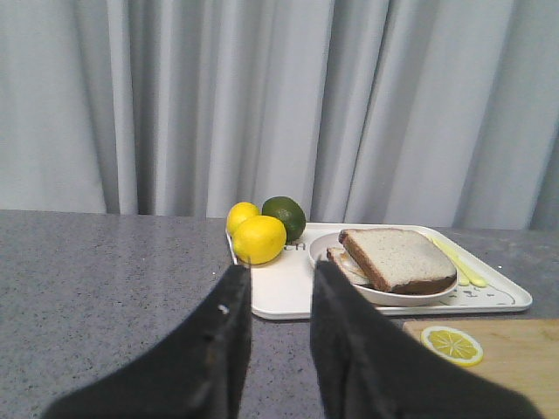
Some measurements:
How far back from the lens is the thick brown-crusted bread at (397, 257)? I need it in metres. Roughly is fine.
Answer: 0.55 metres
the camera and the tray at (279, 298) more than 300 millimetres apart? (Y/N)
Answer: Y
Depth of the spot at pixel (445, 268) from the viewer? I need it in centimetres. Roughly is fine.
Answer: 56 centimetres
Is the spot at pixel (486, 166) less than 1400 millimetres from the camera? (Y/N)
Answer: Y
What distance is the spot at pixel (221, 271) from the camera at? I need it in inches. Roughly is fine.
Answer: 22 inches
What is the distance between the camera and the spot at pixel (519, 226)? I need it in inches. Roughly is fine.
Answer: 35 inches
